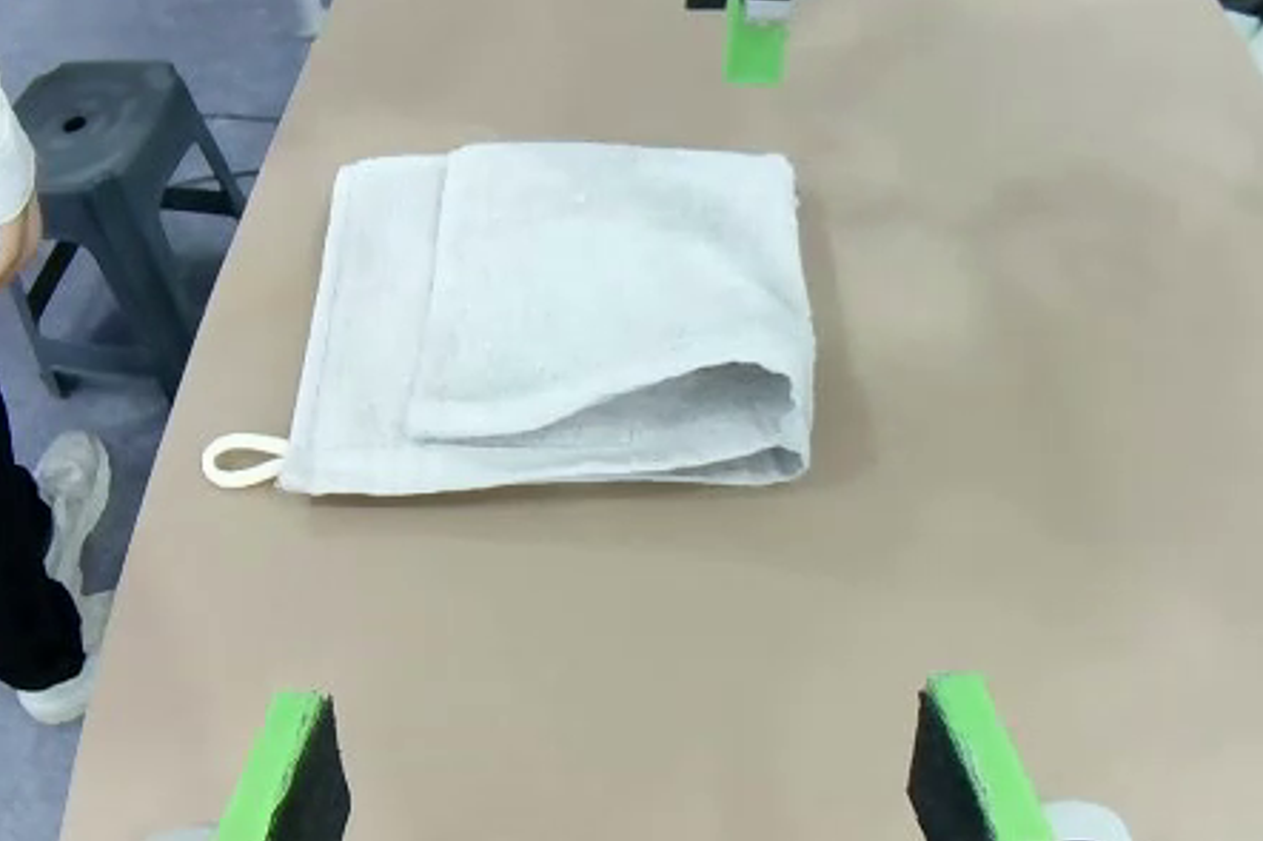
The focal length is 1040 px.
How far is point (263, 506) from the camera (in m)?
0.373
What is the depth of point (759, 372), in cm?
41.1
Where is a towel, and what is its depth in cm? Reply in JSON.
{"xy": [545, 309], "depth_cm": 42.8}
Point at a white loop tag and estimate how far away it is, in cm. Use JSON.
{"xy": [240, 443], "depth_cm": 38.6}
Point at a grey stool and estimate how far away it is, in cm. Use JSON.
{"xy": [112, 124], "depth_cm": 117.8}
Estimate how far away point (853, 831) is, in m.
0.313
